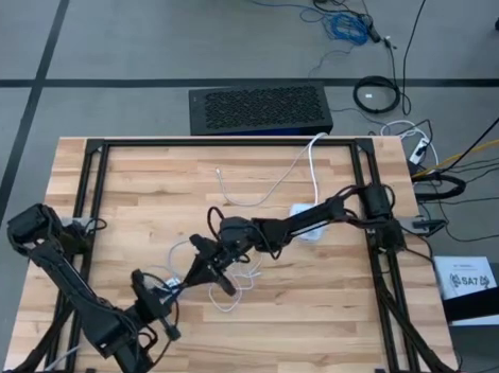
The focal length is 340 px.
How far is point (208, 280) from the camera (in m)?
0.844
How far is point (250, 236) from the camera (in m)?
0.797
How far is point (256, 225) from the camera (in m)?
0.816
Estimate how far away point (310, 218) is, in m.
0.744
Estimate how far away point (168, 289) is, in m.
0.785
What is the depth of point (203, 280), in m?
0.844
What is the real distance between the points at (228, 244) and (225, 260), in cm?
3.9
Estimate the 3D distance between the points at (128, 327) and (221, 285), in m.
0.216
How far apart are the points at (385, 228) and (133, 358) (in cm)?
63.9
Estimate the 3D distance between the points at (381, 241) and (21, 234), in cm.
84.8
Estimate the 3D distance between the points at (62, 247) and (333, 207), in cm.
68.7
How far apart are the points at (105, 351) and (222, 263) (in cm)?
31.3
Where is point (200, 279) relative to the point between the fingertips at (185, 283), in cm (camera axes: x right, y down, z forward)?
3.8, -1.4, -1.3
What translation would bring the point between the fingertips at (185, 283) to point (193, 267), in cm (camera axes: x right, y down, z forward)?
2.1, -3.9, 0.2
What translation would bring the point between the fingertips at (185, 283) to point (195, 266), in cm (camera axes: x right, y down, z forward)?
2.7, -4.3, 0.0
